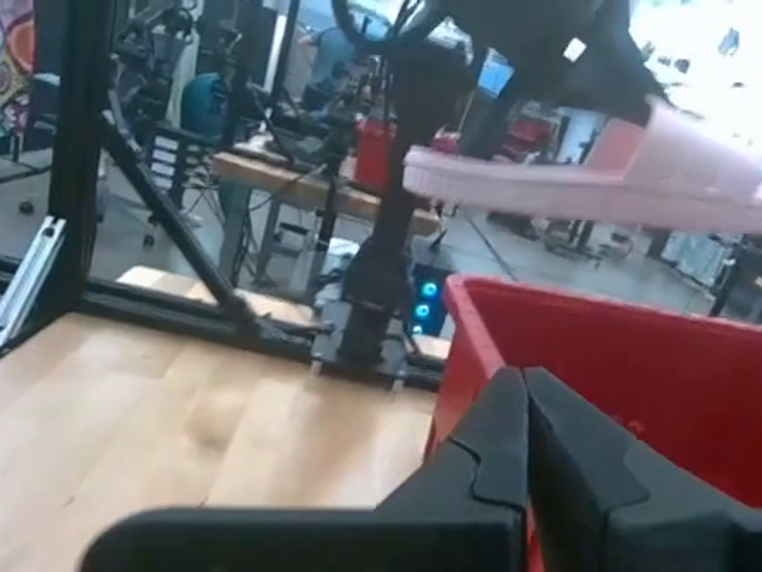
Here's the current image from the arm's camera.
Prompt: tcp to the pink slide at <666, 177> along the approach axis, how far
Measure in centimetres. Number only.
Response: 21.7

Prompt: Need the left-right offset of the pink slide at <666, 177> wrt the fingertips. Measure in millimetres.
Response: right: 104

